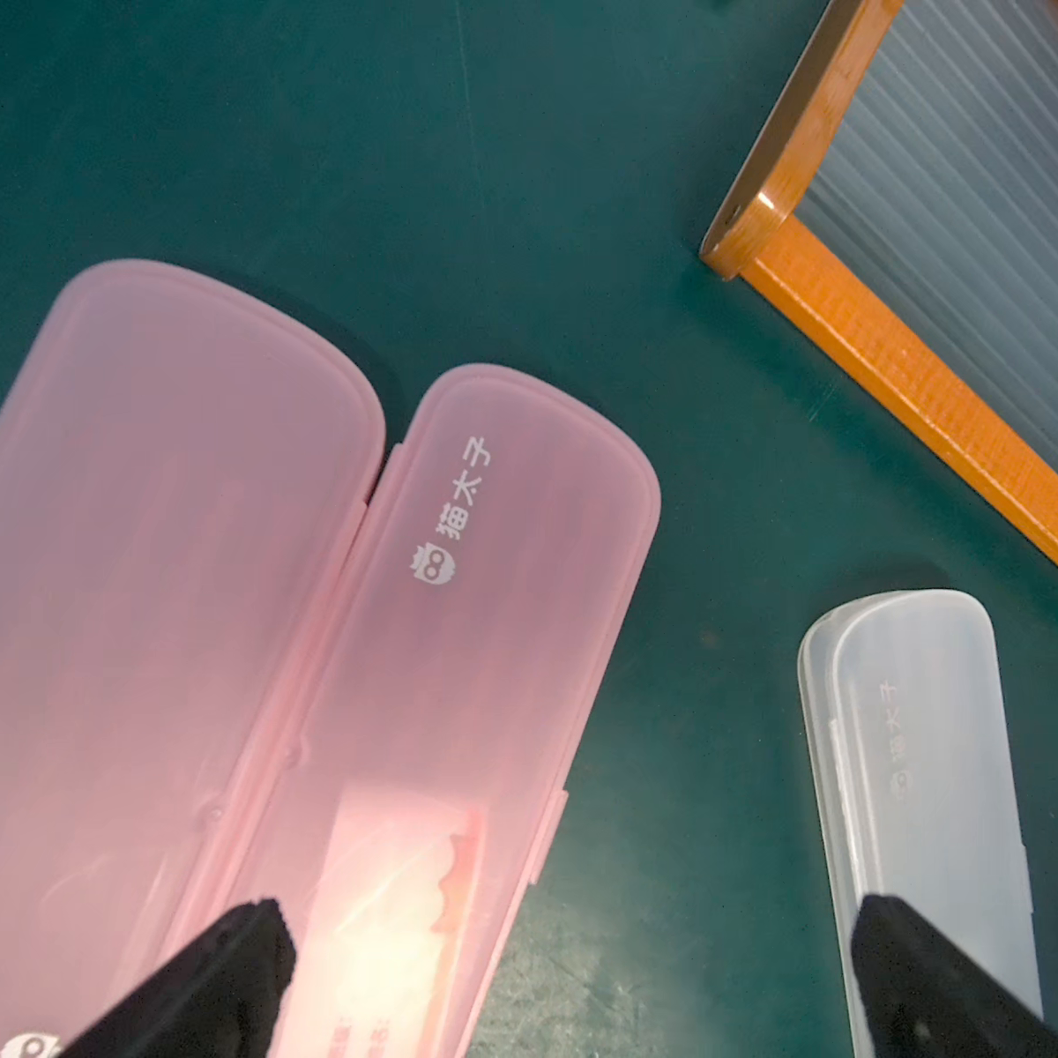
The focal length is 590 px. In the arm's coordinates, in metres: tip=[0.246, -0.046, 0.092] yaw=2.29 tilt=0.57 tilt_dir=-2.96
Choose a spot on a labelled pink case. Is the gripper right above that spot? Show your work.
Labelled pink case: pixel (209, 685)
Going straight down, the gripper lands at: (492, 779)
Error right in the picture ≈ -0.069 m
Error up in the picture ≈ 0.026 m
Picture right, in the arm's axes = (cos(yaw), sin(yaw)) = (cos(2.29), sin(2.29)) = (-0.659, 0.752)
Picture up, in the arm's axes = (-sin(yaw), cos(yaw)) = (-0.752, -0.659)
Move = error right × picture right + error up × picture up = -0.069 × (-0.659, 0.752) + 0.026 × (-0.752, -0.659) = (0.026, -0.069) m
New position = tip + move = (0.246, -0.046) + (0.026, -0.069) = (0.272, -0.115) m
Length of the move = √(0.026² + (-0.069)²) = 0.074 m
Lined up (within 0.02 m)? 0.074 ≥ 0.02, so no
